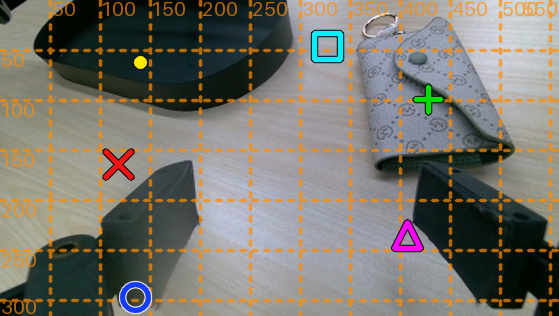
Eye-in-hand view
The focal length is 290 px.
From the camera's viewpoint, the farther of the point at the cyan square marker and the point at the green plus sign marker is the point at the cyan square marker.
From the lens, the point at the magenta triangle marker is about fourteen centimetres away.
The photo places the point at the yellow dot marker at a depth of twenty-nine centimetres.
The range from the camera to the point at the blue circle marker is seven centimetres.
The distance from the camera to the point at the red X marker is twenty-one centimetres.
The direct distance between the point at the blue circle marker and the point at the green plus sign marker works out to sixteen centimetres.
